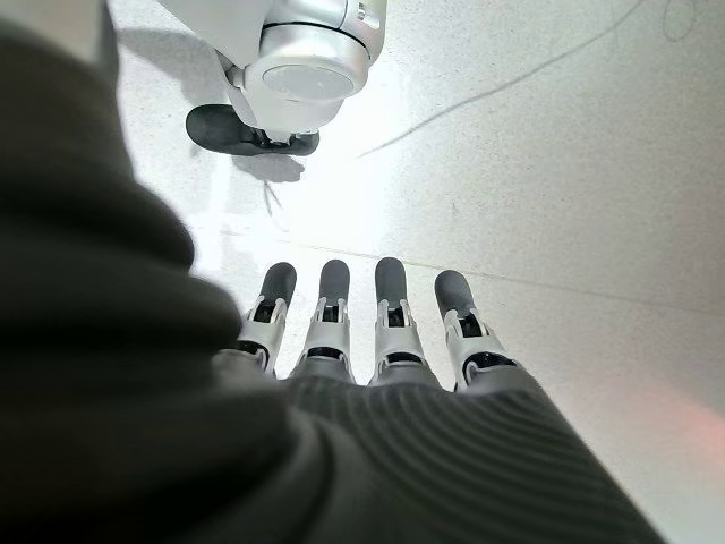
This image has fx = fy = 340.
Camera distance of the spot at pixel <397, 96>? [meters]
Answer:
I'd say 0.496 meters.
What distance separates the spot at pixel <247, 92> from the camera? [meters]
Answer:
Maybe 0.259 meters.
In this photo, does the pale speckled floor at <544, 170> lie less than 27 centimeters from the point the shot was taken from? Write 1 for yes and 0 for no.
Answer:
0
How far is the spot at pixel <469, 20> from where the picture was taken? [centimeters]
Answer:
Approximately 48.5 centimeters.
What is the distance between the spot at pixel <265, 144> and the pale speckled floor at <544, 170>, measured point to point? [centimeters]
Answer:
That's roughly 43.9 centimeters.
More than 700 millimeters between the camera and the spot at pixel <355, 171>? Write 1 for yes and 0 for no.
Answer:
0
